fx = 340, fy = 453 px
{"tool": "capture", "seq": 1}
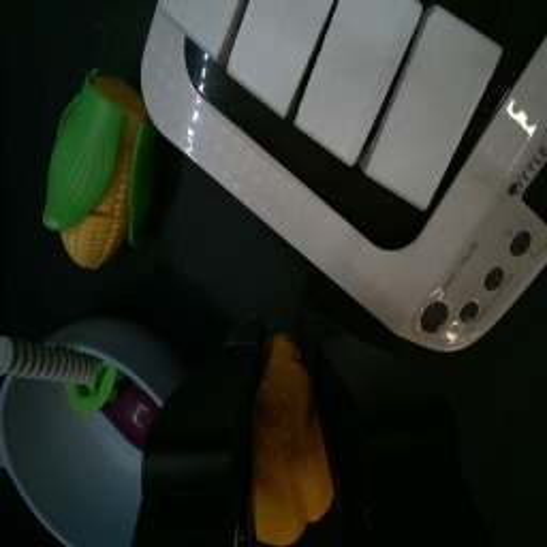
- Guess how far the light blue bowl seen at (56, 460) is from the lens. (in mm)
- approx. 210 mm
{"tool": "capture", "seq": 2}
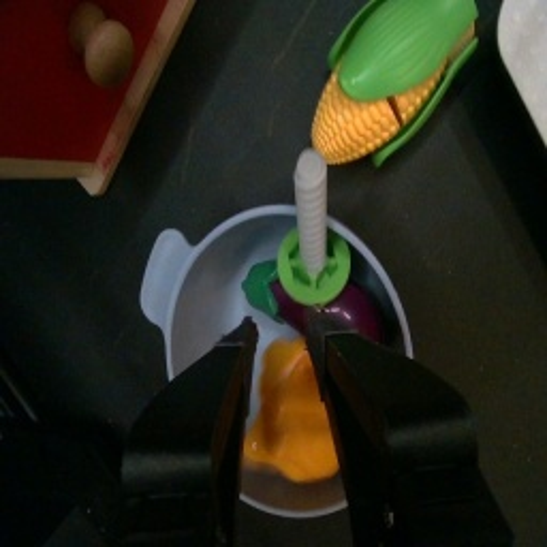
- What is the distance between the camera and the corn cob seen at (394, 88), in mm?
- approx. 146 mm
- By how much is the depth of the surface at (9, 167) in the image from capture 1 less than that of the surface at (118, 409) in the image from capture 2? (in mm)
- 41 mm
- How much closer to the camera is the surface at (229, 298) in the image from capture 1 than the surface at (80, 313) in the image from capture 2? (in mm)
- 42 mm
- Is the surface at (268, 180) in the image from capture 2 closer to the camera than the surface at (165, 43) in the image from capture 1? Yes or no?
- no
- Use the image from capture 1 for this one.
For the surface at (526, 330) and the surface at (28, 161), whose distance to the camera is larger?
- the surface at (28, 161)
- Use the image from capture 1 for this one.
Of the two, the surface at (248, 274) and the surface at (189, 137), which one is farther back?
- the surface at (248, 274)
